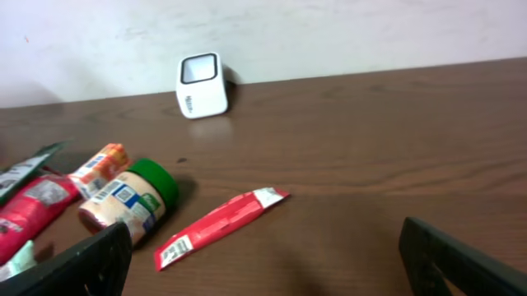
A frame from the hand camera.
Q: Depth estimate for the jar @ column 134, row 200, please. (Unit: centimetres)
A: about 26.6 cm
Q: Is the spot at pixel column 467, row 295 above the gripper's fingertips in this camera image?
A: no
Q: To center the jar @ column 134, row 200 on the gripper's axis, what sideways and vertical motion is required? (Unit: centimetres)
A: left: 12.7 cm, then down: 8.8 cm
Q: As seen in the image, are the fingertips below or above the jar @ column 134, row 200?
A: below
